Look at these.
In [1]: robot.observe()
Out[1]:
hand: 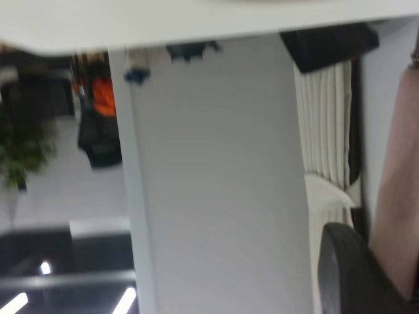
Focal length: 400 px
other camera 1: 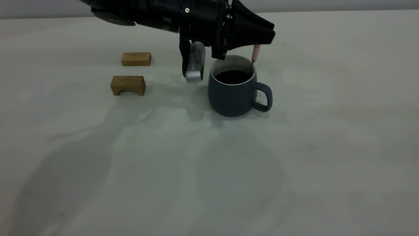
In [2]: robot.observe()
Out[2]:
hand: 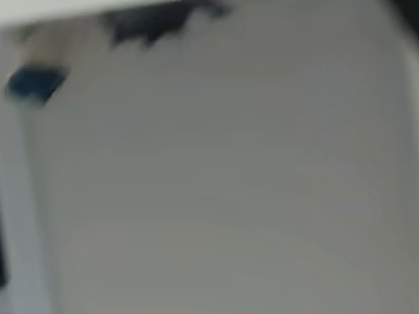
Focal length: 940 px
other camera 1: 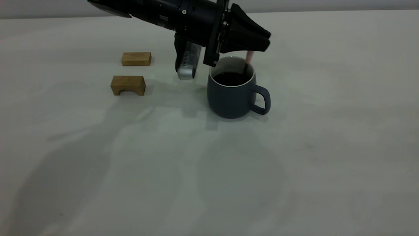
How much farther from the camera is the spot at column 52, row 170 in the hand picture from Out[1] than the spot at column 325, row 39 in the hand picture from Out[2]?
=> 2.89 m.
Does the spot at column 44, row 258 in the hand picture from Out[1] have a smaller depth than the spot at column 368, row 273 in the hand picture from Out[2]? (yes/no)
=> No.
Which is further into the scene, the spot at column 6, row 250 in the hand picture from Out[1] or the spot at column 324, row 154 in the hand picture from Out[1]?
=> The spot at column 6, row 250 in the hand picture from Out[1].
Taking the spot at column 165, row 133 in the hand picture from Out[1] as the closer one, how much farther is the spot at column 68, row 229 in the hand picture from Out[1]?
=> ~2.92 m.
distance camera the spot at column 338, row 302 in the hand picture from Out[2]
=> ~1.39 m.
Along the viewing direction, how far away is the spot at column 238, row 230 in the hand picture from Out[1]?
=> ~1.45 m.
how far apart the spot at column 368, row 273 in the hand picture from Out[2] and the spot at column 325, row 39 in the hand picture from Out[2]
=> ~0.34 m.
